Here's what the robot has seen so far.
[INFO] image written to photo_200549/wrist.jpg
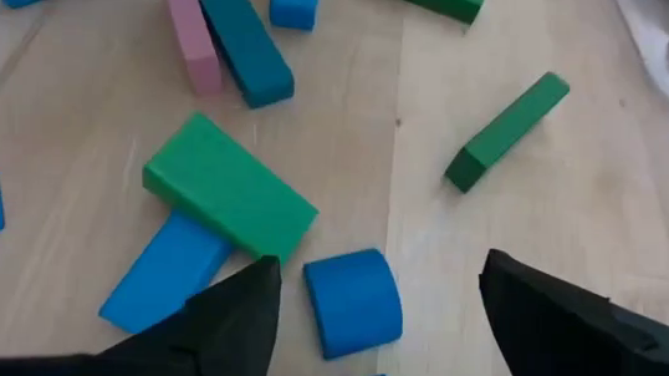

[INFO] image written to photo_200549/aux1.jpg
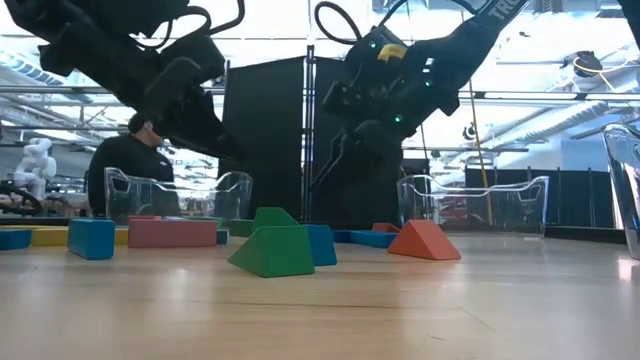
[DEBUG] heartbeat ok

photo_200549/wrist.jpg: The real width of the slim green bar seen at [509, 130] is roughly 15 mm.
